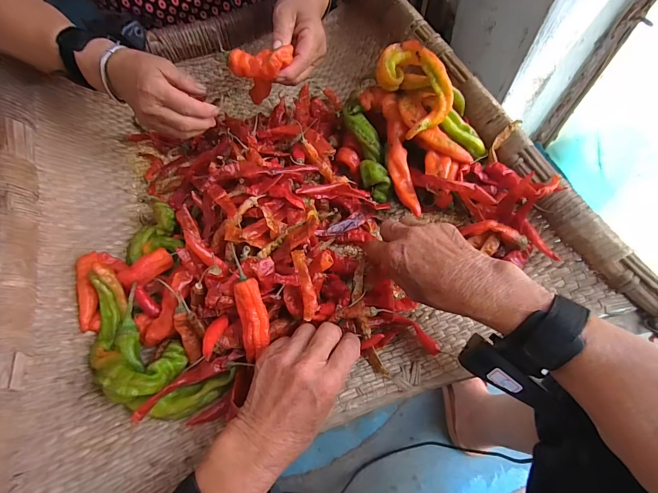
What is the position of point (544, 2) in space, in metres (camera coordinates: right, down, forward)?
(0.387, -0.437, 0.596)

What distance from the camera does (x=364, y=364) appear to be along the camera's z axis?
339 mm

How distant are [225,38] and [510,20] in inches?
22.61

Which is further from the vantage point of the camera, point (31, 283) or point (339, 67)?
point (339, 67)

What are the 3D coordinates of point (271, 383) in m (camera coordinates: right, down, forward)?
(-0.047, 0.112, 0.271)

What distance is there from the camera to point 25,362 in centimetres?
30.1

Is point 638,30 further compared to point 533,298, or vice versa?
point 638,30

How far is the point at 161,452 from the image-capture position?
0.303 metres

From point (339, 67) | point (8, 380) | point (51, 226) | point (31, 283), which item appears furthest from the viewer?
point (339, 67)

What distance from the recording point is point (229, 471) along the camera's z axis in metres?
0.244

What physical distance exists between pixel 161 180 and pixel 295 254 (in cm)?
28.7

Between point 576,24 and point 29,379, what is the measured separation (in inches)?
38.81

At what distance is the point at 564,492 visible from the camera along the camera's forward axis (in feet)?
0.953

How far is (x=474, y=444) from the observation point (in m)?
0.575

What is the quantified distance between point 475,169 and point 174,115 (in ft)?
1.171

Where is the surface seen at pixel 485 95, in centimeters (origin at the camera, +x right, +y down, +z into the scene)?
(19.9, -19.2, 42.2)

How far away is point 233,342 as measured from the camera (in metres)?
0.321

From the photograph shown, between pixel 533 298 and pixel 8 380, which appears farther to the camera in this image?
pixel 8 380

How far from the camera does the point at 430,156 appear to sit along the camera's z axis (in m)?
0.406

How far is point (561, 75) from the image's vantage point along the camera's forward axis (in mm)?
757

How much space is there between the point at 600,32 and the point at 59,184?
99.8cm

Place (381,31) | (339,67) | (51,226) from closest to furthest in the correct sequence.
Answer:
(51,226), (381,31), (339,67)

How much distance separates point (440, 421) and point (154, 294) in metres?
0.589
